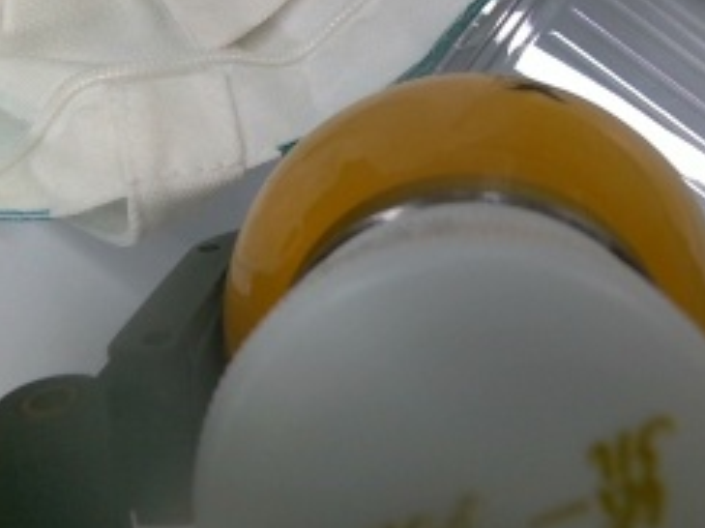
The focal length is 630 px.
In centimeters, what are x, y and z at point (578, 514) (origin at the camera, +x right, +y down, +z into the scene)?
(2.1, 2.3, 5.9)

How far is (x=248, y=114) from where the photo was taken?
14.1cm

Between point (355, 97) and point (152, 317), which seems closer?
point (152, 317)

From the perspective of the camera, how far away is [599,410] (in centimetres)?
5.8

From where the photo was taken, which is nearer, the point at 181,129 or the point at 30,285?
the point at 181,129

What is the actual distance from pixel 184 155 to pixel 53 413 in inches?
2.97

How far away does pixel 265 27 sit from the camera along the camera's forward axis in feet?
0.514

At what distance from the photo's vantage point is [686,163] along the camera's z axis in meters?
0.211

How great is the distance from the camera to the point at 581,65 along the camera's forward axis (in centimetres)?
21.4

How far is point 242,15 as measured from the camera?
0.157 m

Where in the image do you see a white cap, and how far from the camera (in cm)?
(494, 419), 5.8 cm

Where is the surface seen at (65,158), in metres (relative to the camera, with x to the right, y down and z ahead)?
(-0.061, -0.023, 0.138)

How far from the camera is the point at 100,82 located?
140mm

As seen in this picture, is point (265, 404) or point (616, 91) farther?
point (616, 91)

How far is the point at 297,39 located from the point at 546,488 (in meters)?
0.126

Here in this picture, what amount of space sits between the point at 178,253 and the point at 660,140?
184 millimetres

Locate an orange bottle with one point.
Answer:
(480,187)

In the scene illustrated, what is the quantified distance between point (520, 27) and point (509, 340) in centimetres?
18.5

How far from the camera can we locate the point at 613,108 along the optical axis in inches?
8.44
